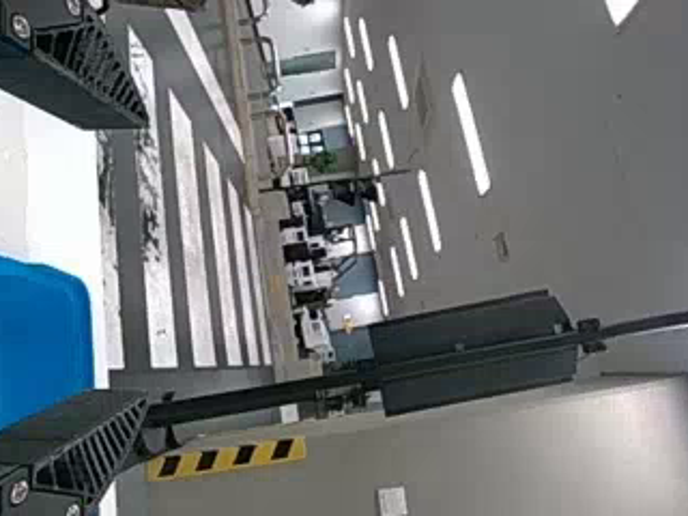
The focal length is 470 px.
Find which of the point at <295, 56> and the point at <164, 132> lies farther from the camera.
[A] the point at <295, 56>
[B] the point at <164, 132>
A
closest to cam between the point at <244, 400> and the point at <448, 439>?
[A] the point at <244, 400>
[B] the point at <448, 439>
A
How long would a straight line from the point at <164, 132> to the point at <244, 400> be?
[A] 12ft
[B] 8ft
B
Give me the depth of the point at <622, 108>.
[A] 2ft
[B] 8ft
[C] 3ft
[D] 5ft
B
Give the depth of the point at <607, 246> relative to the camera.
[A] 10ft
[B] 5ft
A
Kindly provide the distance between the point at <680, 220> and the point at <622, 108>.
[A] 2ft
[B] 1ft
A
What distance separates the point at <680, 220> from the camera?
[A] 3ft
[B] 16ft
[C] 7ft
C
